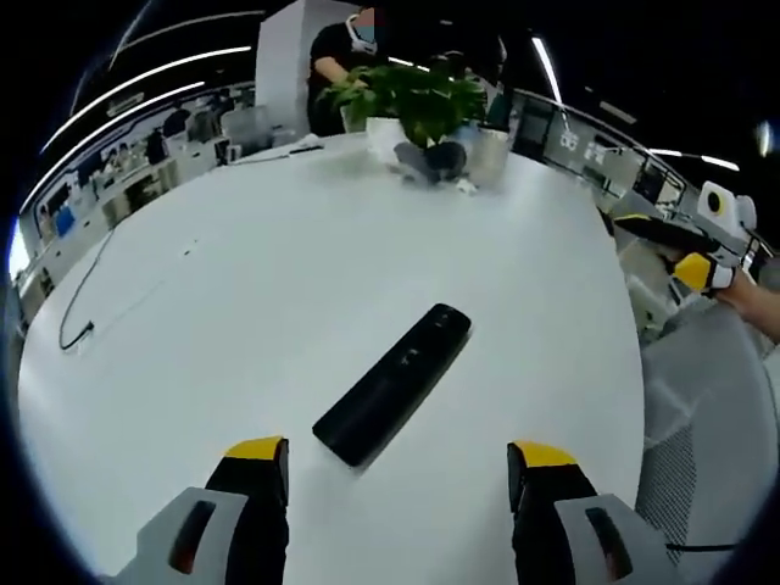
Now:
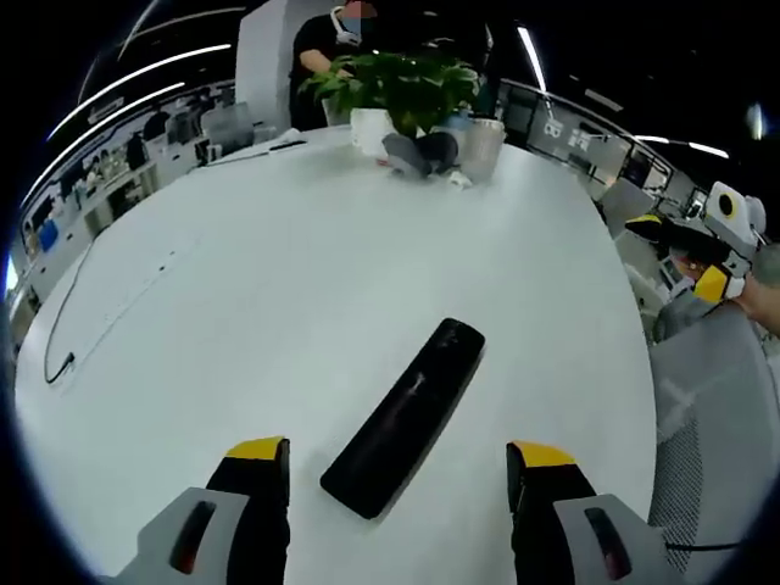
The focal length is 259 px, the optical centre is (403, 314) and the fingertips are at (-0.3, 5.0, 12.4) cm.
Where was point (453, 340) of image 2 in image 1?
[444, 321]
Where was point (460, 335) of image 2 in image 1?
[449, 318]
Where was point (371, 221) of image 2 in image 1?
[380, 221]
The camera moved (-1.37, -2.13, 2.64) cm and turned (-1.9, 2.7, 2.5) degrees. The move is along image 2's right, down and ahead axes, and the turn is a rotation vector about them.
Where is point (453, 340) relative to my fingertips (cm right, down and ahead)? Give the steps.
Same point in image 1: (444, 321)
Lens distortion: small
Corrected for the turn = (444, 321) rotated by (1.9, -2.7, -2.5) degrees = (432, 311)
Shift in y = 311 - 340 = -29 px
Pixels from centre = 311 - 314 = -3 px
Depth = (focal length × move down - pixels from centre × move ahead) / shift = (259 × (-2.13) - (-3) × 2.64) / (-29) = (-551.67 - (-7.92)) / (-29) = -543.75 / (-29) = 18.8 cm
Right of the camera = (x - centre x) × depth / focal length = (453 - 403) × 18.8 / 259 = 3.6 cm
Down from the camera = (y - centre y) × depth / focal length = (340 - 314) × 18.8 / 259 = 1.9 cm
From the fingertips = (right, down, depth) - fingertips = (3.6, 1.9, 18.8) - (-0.3, 5.0, 12.4) = (3.9, -3.1, 6.4) cm
Would the fingertips close on that exact spot? no
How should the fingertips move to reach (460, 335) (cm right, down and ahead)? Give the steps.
Same point in image 1: (449, 318)
Lens distortion: small
Corrected for the turn = (449, 318) rotated by (1.9, -2.7, -2.5) degrees = (436, 308)
Shift in y = 308 - 335 = -27 px
Pixels from centre = 308 - 314 = -6 px
Depth = (focal length × move down - pixels from centre × move ahead) / shift = (259 × (-2.13) - (-6) × 2.64) / (-27) = (-551.67 - (-15.84)) / (-27) = -535.83 / (-27) = 19.8 cm
Right of the camera = (x - centre x) × depth / focal length = (460 - 403) × 19.8 / 259 = 4.4 cm
Down from the camera = (y - centre y) × depth / focal length = (335 - 314) × 19.8 / 259 = 1.6 cm
From the fingertips = (right, down, depth) - fingertips = (4.4, 1.6, 19.8) - (-0.3, 5.0, 12.4) = (4.7, -3.4, 7.4) cm
Would the fingertips close on that exact spot? no
